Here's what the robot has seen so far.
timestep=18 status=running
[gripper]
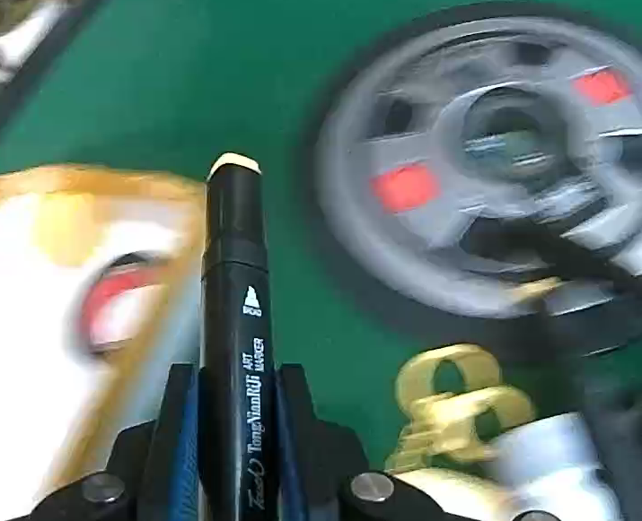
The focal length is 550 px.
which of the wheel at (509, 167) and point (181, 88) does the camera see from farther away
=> Point (181, 88).
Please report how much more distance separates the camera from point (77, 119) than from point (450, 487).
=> 211mm.
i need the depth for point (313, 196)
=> 280mm.
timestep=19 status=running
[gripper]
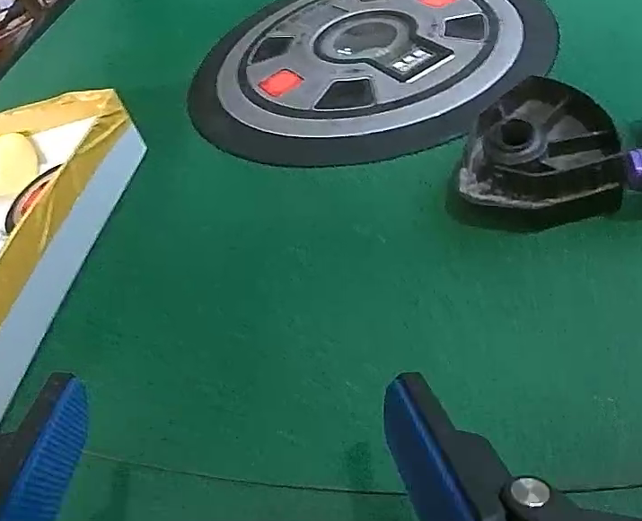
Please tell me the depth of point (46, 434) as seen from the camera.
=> 89mm.
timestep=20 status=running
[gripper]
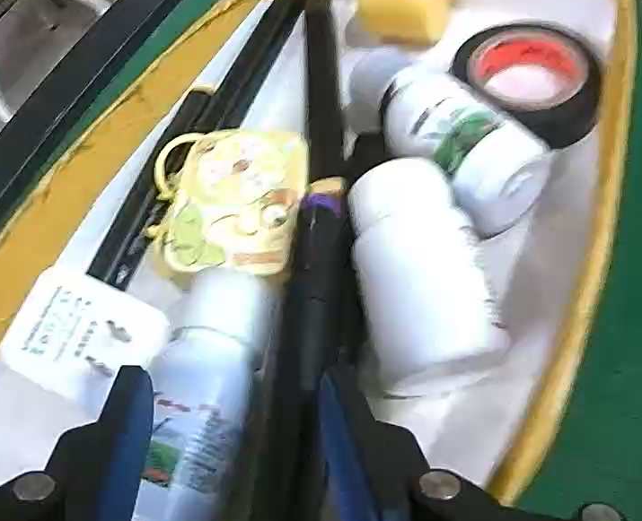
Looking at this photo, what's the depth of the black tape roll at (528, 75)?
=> 198mm.
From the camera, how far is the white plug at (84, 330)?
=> 157mm.
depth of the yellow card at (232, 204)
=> 173mm.
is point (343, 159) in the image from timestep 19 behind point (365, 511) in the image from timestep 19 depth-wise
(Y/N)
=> Y.
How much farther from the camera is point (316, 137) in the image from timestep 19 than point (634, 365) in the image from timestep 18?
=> 80mm.
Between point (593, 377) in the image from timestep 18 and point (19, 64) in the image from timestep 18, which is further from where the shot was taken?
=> Point (19, 64) in the image from timestep 18.
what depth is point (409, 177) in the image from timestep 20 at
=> 156mm.
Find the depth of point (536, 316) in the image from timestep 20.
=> 158mm.
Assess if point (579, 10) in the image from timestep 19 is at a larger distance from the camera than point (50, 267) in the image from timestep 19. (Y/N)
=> Y.
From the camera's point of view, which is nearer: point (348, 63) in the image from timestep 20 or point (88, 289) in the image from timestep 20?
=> Point (88, 289) in the image from timestep 20.
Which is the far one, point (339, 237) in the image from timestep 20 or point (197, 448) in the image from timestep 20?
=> Point (339, 237) in the image from timestep 20.
